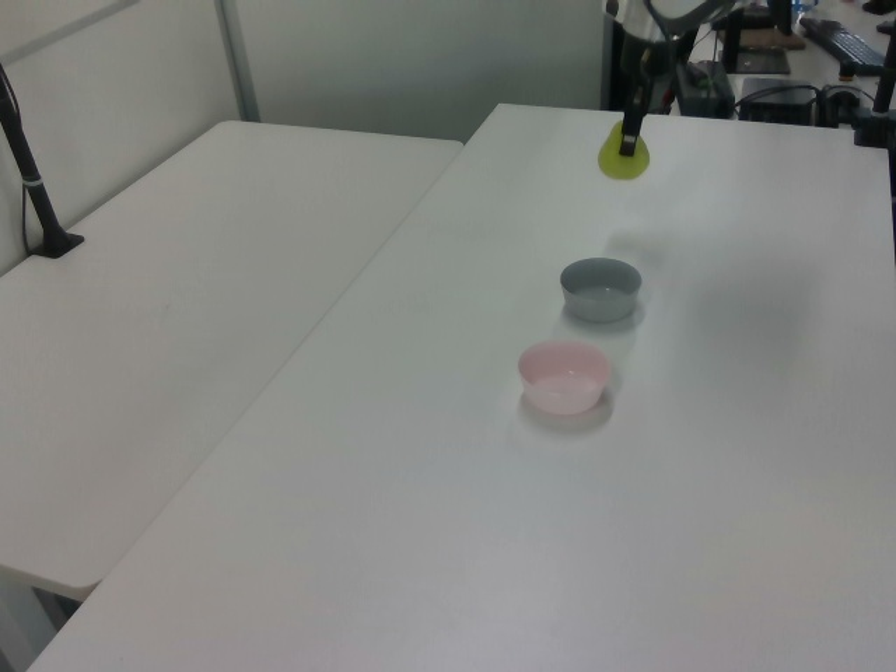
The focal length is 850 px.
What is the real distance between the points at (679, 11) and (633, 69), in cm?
18.9
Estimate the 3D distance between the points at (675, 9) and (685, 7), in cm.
1.2
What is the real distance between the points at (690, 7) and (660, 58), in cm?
17.9
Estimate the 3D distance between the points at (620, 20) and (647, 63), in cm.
7.2
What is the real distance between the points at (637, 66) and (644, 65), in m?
0.01
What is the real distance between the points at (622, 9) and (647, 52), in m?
0.07
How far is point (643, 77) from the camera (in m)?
1.22
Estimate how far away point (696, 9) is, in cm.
102.0
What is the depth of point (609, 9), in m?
1.23
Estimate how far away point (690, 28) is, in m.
1.05
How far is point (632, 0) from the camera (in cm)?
116.8
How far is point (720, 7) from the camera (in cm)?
101.0
